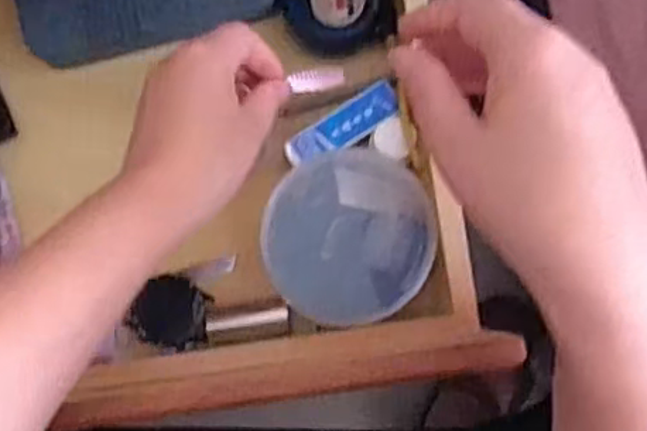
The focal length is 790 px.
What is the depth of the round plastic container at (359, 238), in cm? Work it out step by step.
Edge pixels: (348, 149), (348, 329)
True size: about 10.7 cm
Size in the image = 329 - 149 = 180 px
Distance from the camera = focal length * true size / size in the image = 790 * 10.7 / 180 = 47.0 cm
